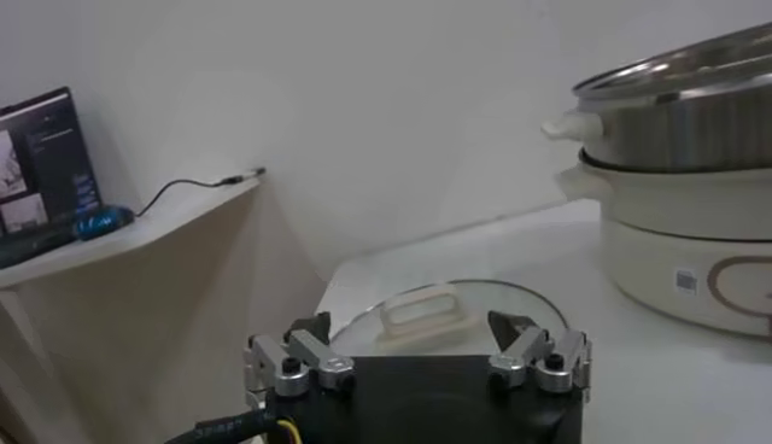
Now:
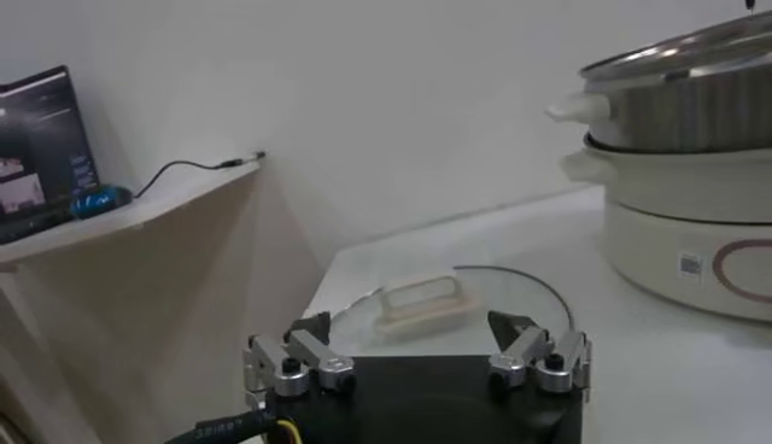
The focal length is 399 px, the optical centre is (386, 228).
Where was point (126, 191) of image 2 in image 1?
[128, 211]
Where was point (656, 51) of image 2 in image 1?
[647, 66]
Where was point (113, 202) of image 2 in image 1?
[116, 222]
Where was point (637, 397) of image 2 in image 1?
[637, 415]
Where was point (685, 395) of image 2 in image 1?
[684, 412]
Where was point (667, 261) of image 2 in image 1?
[664, 276]
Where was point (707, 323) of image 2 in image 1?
[705, 338]
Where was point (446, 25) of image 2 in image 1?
[442, 41]
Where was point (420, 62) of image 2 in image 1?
[417, 77]
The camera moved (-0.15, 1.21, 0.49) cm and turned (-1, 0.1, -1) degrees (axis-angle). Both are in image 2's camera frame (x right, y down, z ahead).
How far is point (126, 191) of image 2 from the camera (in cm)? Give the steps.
In image 1: (128, 211)
Lens distortion: small
With the camera's turn undone = (128, 211) rotated by (1, -0.1, 1) degrees = (127, 199)
Disparity in y = 199 - 191 = 8 px, too small to triangulate
Estimated depth ≈ 58.0 cm
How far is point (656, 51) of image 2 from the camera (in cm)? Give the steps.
In image 1: (647, 66)
Lens distortion: small
With the camera's turn undone = (647, 66) rotated by (1, -0.1, 1) degrees = (651, 63)
Disparity in y = 63 - 51 = 12 px
Pixels from centre = 63 - 228 = -165 px
Depth = (focal length * move down - pixels from centre * move ahead) / disparity = (399 * 1.21 - (-165) * 0.49) / 12 = (482.79 - (-80.85)) / 12 = 563.64 / 12 = 47.0 cm
